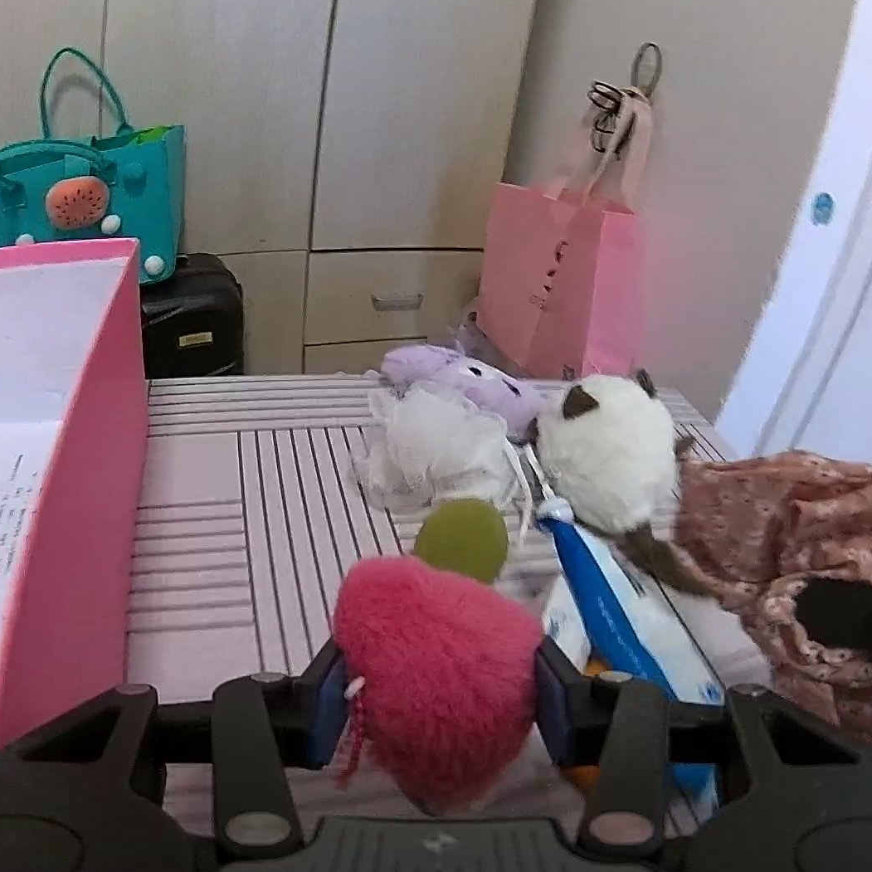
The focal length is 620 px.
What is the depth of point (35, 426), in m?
0.299
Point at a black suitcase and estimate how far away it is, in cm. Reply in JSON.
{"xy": [189, 312], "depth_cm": 76.3}
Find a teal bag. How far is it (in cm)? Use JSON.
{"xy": [120, 185], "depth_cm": 62.8}
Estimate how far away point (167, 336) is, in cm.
76.5
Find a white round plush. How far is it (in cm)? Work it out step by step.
Location: (609, 458)
Edges: (582, 414), (659, 509)
Span in pixels = sqrt((659 - 582)^2 + (509 - 414)^2) = 122 px
Real span ≈ 6.3 cm
Depth = focal length * real span / span in pixels = 620 * 6.3 / 122 = 32.0 cm
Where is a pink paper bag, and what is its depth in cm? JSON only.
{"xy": [562, 289], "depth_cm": 77.7}
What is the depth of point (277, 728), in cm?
9.7
